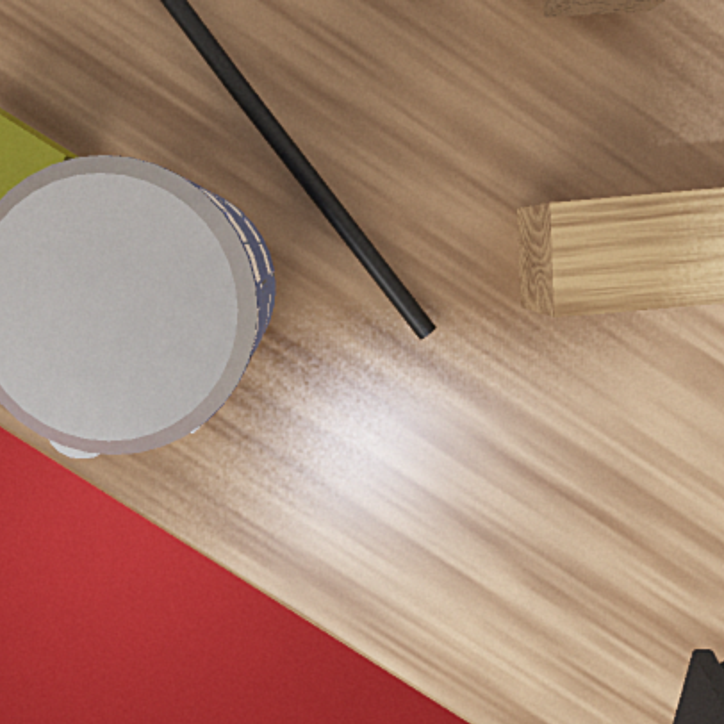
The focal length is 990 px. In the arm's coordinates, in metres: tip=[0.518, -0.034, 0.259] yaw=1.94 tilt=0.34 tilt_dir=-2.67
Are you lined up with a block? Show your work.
Block: at (682, 248)
Spot straight below the gripper: (300, 398)
Error right in the image: about 0.109 m
Error up in the image: about 0.051 m
Image right, in the arm's axes = (cos(yaw), sin(yaw)) = (cos(1.94), sin(1.94)) = (-0.361, 0.933)
Image up, in the arm's axes = (-sin(yaw), cos(yaw)) = (-0.933, -0.361)
Move = error right * image right + error up * image up = 0.109 * (-0.361, 0.933) + 0.051 * (-0.933, -0.361) = (-0.087, 0.083) m
Goal = tip + move = (0.518, -0.034) + (-0.087, 0.083) = (0.431, 0.049) m
Distance to move = sqrt((-0.087)^2 + 0.083^2) = 0.120 m
Lined up (within 0.02 m)? 0.120 >= 0.02, so no
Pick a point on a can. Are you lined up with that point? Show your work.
Can: at (115, 304)
Spot straight below the gripper: (300, 398)
Error right in the image: about -0.040 m
Error up in the image: about 0.039 m
Image right, in the arm's axes = (cos(yaw), sin(yaw)) = (cos(1.94), sin(1.94)) = (-0.361, 0.933)
Image up, in the arm's axes = (-sin(yaw), cos(yaw)) = (-0.933, -0.361)
Move = error right * image right + error up * image up = -0.040 * (-0.361, 0.933) + 0.039 * (-0.933, -0.361) = (-0.022, -0.051) m
Goal = tip + move = (0.518, -0.034) + (-0.022, -0.051) = (0.496, -0.085) m
Distance to move = sqrt((-0.022)^2 + (-0.051)^2) = 0.056 m
Lined up (within 0.02 m)? 0.056 >= 0.02, so no
